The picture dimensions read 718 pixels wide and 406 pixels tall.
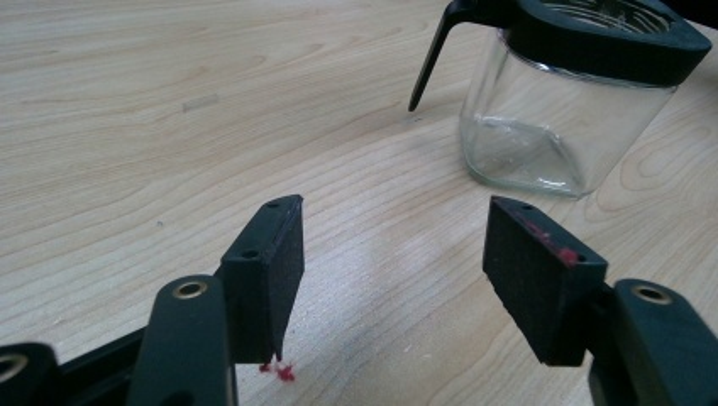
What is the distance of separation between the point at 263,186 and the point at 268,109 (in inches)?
2.62

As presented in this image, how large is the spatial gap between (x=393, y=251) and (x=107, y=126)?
16.3 cm

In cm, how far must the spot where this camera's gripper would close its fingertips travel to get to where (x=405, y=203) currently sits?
6.5

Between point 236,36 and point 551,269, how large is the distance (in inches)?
11.20

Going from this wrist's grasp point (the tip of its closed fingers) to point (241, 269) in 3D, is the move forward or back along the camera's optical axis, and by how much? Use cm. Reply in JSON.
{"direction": "back", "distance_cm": 4.6}

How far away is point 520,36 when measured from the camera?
145 mm

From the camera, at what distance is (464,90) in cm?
26.3

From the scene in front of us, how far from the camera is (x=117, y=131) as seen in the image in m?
0.189

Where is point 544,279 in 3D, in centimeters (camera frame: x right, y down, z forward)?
(3.7, 1.6, 7.4)

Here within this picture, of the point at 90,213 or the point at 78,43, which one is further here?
the point at 78,43

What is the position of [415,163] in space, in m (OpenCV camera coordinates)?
(0.030, -0.022, 0.199)

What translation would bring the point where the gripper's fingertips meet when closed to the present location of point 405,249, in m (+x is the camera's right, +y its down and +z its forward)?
(0.010, 0.012, 0.045)

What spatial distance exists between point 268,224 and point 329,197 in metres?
0.092

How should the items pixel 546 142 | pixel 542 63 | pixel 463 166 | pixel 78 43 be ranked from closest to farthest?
1. pixel 542 63
2. pixel 546 142
3. pixel 463 166
4. pixel 78 43

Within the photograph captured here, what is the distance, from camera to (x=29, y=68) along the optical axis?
0.219m

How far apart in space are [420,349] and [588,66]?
0.403 feet

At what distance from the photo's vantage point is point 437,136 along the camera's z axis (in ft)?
0.719

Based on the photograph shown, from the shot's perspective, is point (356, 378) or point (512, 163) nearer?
point (356, 378)

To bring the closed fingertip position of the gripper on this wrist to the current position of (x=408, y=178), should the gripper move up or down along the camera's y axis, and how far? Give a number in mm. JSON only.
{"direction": "up", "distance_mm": 20}

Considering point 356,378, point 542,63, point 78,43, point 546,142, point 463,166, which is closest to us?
point 356,378

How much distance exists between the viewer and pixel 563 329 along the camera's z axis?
7.0cm

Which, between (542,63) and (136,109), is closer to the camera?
(542,63)

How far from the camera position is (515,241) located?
0.282 feet

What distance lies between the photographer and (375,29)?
0.320 metres

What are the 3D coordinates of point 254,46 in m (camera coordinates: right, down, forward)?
(-0.078, -0.117, 0.272)

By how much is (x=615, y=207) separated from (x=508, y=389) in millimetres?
126

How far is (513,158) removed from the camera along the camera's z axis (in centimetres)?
17.9
